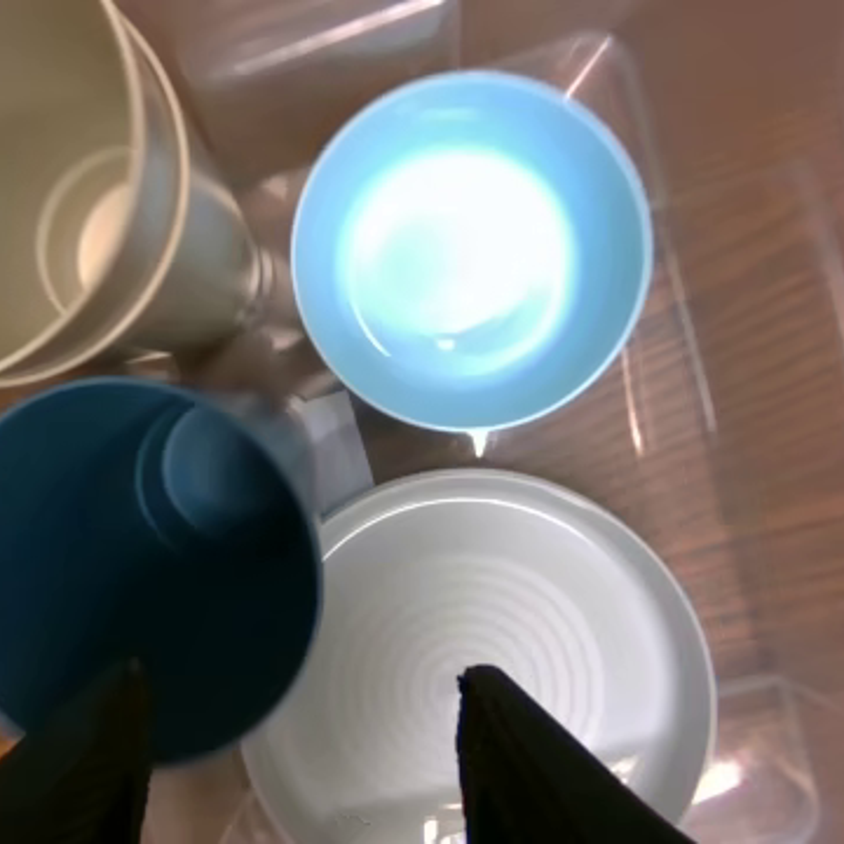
Query: Taking min over x of the image's centre point and the container at [793, 441], which would be picked, the centre or the object?
Result: The centre
Query: Suppose two grippers wait at opposite side edges of the image. Which one, right or left, has the longer reach to the container at [793, 441]?
Result: Left
